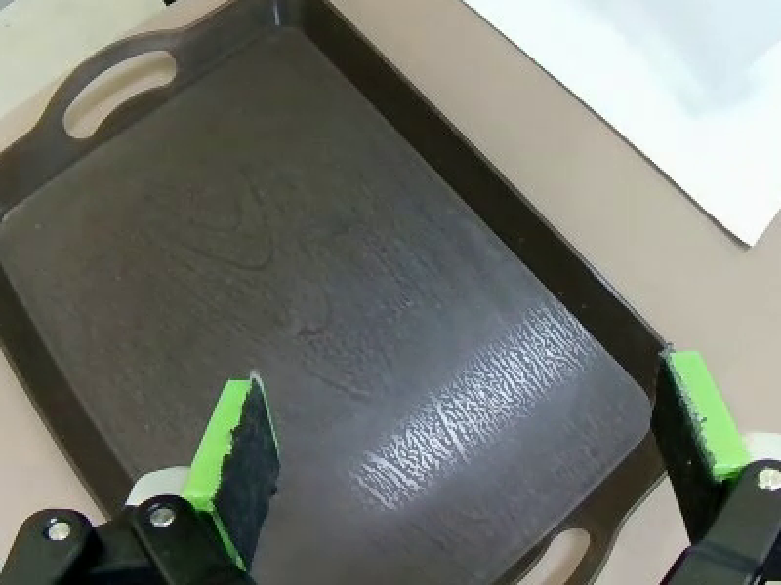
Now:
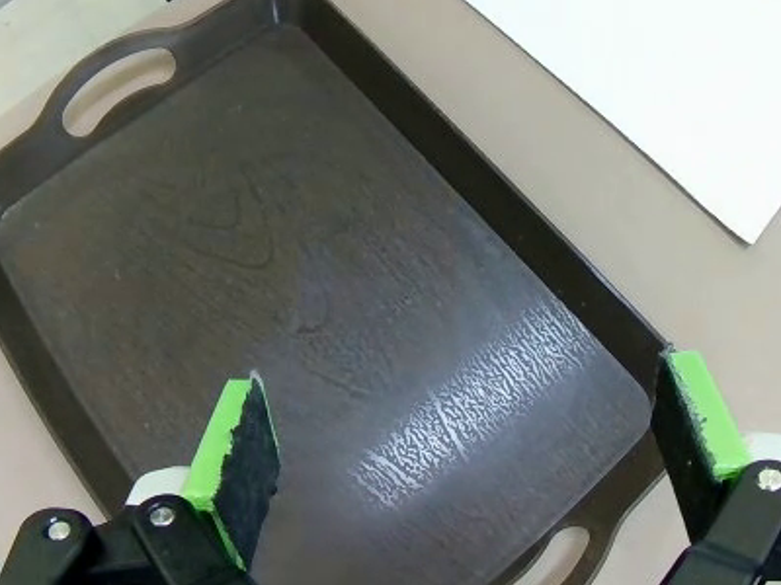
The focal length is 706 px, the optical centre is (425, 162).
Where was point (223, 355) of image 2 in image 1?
[223, 356]
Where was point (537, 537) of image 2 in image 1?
[538, 538]
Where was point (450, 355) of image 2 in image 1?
[450, 357]
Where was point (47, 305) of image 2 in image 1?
[48, 306]
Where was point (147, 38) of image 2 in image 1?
[149, 40]
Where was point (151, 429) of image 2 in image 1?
[152, 431]
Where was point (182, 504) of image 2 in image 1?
on the gripper
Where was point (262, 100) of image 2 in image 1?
[263, 102]
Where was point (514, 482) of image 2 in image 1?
[514, 483]
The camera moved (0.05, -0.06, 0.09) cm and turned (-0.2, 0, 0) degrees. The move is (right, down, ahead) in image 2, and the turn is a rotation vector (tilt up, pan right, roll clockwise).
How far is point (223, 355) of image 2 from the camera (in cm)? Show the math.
Same point in image 1: (223, 356)
Lens distortion: too large to triangulate
Depth ~ 37.1 cm
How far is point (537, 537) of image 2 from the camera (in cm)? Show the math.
Same point in image 1: (538, 538)
Lens distortion: too large to triangulate
Depth ~ 33.7 cm
